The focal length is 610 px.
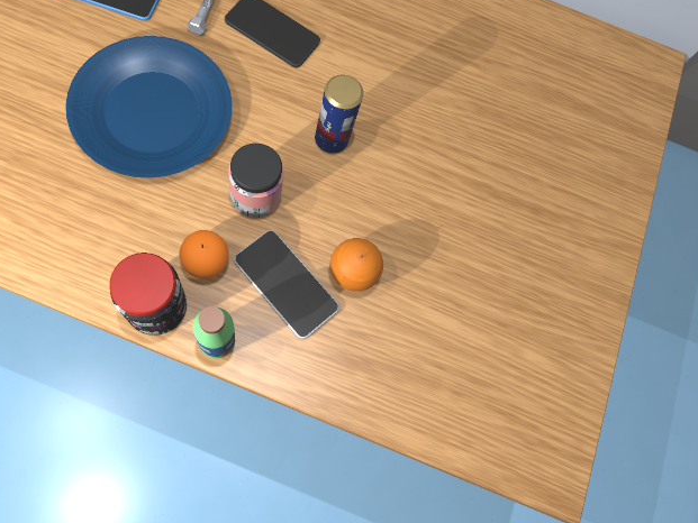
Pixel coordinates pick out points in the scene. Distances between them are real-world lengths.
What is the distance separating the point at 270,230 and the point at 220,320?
0.213 meters

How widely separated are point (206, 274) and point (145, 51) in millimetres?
383

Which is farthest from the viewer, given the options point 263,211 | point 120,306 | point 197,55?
point 197,55

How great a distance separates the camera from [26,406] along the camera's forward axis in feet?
4.842

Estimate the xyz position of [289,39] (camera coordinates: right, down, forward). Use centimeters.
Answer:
(-9.7, -35.8, 98.3)

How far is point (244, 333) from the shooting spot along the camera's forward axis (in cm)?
83.3

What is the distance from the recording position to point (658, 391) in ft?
5.768

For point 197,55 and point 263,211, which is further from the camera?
point 197,55

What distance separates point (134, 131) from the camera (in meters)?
0.896

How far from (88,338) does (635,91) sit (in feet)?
4.436

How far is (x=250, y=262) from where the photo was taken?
85.7 centimetres

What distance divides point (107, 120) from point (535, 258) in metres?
0.676

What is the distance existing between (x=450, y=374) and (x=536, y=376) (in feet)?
0.413

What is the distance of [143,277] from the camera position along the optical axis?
28.16 inches

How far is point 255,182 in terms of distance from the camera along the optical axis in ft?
2.618

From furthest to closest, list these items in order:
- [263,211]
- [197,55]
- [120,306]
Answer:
[197,55] → [263,211] → [120,306]

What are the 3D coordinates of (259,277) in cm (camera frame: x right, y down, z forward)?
(-12.7, 2.3, 85.2)

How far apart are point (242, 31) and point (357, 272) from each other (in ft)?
1.488

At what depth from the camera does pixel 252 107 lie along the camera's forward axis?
0.944 meters

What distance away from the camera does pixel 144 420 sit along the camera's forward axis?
151.2cm

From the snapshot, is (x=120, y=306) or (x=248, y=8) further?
(x=248, y=8)

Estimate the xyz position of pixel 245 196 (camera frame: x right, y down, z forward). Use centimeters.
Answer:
(-14.0, -8.7, 81.6)
